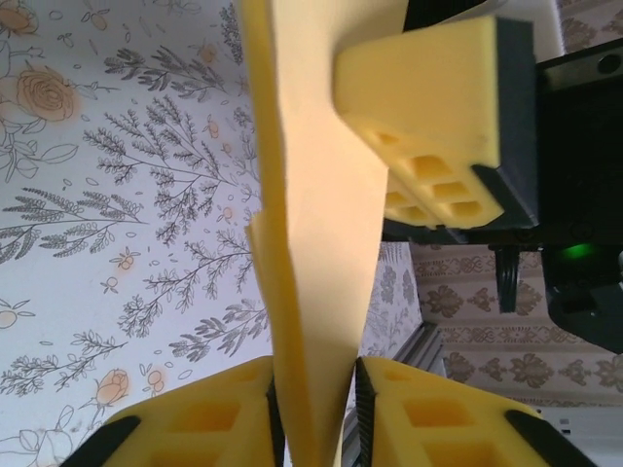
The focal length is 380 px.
foreground pick, pixel (344, 390) vs pixel (88, 432) = pixel (344, 390)
foreground pick, pixel (509, 376) vs the paper located at (311, 244) = paper located at (311, 244)
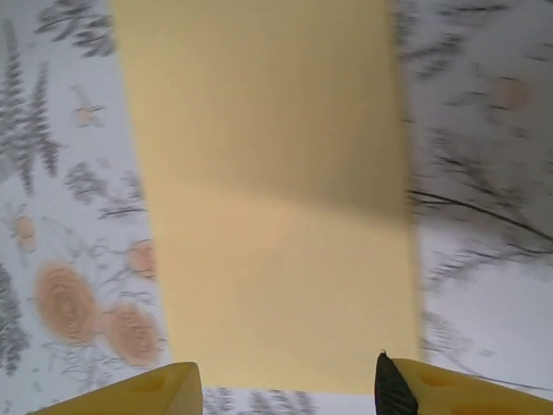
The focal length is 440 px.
foreground pick, pixel (176, 149) vs pixel (529, 341) = pixel (529, 341)
foreground pick, pixel (500, 191) vs the sheet located at (273, 191) = pixel (500, 191)
